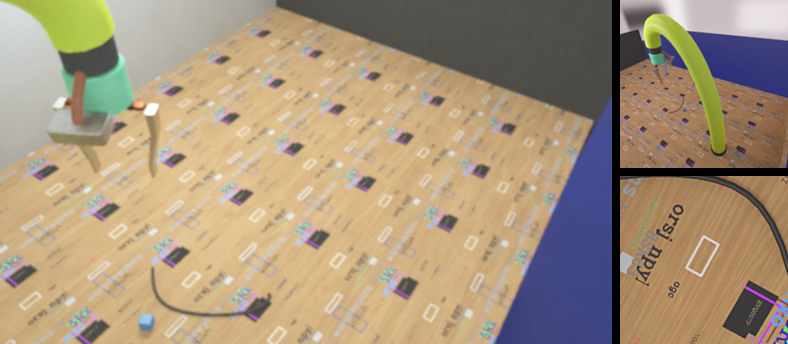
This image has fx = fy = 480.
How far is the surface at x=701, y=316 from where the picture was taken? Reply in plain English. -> In camera coordinates, the surface at x=701, y=316 has a depth of 45.0 cm.
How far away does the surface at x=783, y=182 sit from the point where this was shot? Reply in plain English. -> Relative to the camera, the surface at x=783, y=182 sits at a depth of 41.3 cm.
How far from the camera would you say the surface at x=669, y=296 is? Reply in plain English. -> Along the camera's viewing axis, the surface at x=669, y=296 is 45.1 cm out.
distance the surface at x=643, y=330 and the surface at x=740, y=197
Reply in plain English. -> The surface at x=740, y=197 lies at a distance from the surface at x=643, y=330 of about 15.6 cm.
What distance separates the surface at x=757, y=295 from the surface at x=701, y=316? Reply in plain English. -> The distance separating the surface at x=757, y=295 and the surface at x=701, y=316 is roughly 5.6 cm.
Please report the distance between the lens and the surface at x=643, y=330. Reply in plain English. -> The estimated depth of the surface at x=643, y=330 from the camera is 46.1 cm.
